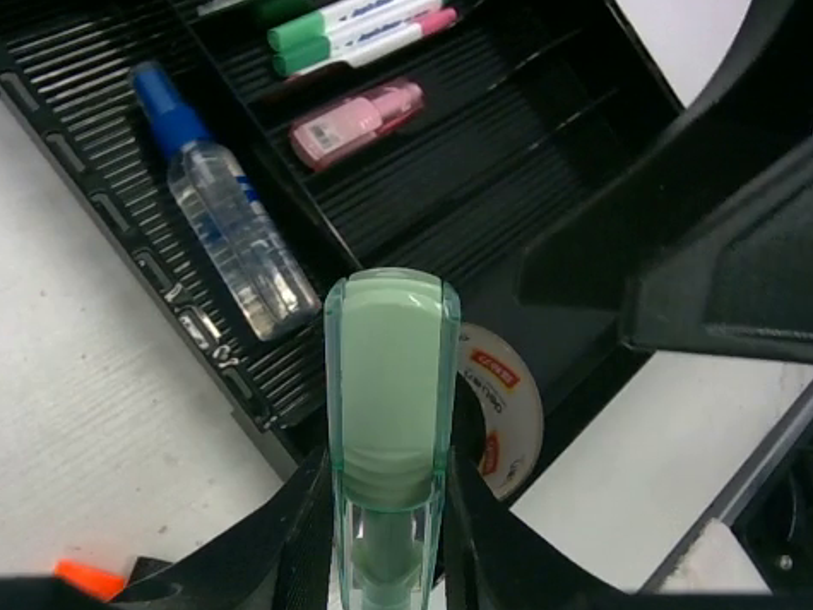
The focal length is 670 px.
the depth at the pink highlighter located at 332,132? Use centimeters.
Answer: The camera is 33.3 cm from the pink highlighter located at 332,132.
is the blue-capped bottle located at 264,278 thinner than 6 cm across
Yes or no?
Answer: yes
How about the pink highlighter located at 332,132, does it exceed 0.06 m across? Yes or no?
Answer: no
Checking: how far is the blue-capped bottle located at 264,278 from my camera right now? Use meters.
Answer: It's roughly 0.291 m from the lens.
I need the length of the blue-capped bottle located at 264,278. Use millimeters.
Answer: Best guess, 132 mm.
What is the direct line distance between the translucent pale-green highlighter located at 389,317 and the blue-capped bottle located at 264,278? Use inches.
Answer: About 7.1 in, straight-line.
